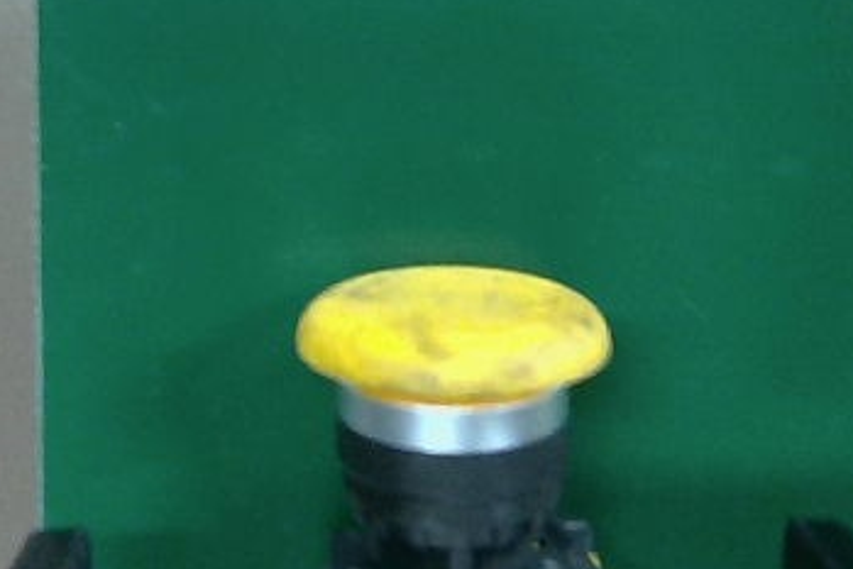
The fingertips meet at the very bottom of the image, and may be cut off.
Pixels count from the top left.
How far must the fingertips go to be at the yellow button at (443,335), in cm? 3.8 cm away.
